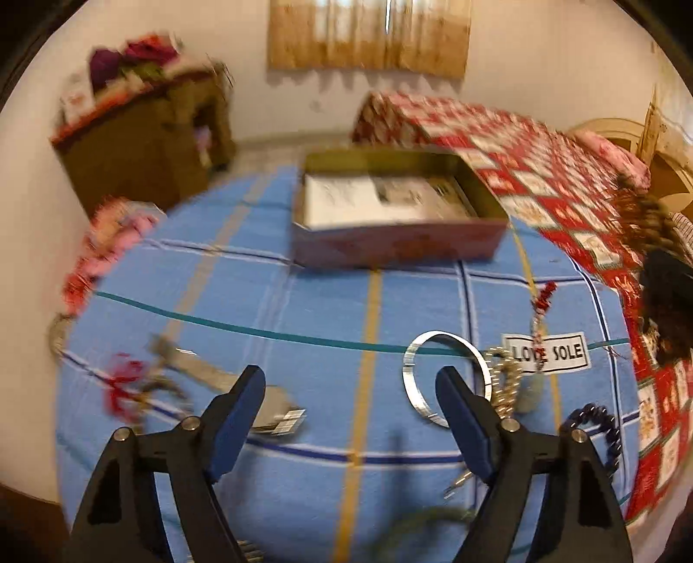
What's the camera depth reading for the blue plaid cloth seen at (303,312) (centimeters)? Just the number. 20.1
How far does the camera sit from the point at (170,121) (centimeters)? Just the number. 66.2
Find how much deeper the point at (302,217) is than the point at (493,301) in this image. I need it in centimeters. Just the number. 4.1
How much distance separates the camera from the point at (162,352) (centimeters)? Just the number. 16.8
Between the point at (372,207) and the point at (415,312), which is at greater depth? point at (372,207)
